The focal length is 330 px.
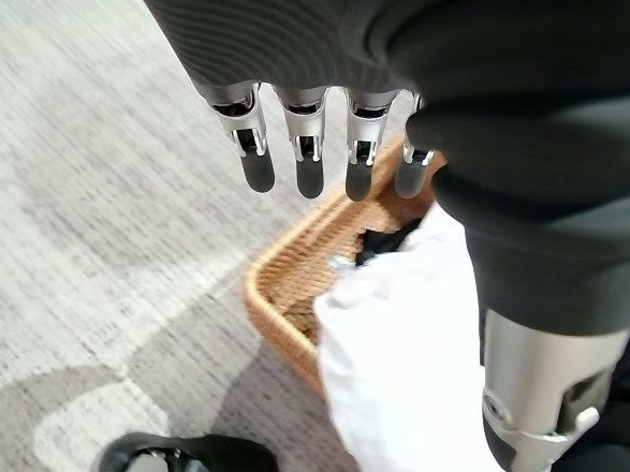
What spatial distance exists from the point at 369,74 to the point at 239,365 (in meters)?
0.426

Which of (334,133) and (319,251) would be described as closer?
(319,251)

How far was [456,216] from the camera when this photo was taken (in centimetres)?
6.1

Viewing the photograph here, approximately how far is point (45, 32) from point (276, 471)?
2.618 ft

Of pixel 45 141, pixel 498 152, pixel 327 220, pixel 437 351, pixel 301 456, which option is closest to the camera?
pixel 498 152

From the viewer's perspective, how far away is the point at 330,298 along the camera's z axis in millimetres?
261

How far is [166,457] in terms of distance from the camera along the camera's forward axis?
351 millimetres

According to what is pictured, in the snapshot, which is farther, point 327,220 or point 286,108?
point 327,220

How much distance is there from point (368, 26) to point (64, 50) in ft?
2.480

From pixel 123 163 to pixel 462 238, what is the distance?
501 mm

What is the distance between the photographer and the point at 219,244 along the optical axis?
0.502 m

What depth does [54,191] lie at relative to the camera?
0.500 metres

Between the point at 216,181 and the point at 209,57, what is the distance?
19.04 inches

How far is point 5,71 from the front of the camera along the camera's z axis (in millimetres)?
575

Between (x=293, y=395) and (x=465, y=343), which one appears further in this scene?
(x=293, y=395)

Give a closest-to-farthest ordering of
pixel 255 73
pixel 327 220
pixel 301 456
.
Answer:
pixel 255 73
pixel 327 220
pixel 301 456

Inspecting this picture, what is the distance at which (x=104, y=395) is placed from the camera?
0.396 metres

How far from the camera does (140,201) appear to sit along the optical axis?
51.3 centimetres

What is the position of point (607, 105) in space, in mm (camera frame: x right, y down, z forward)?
(36, -16, 40)

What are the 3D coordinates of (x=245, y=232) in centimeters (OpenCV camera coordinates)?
(-10.6, -0.4, 51.6)

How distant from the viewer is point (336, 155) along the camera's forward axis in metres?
0.612

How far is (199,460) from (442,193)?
1.344ft

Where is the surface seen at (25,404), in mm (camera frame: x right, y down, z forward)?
(-334, 196, 381)
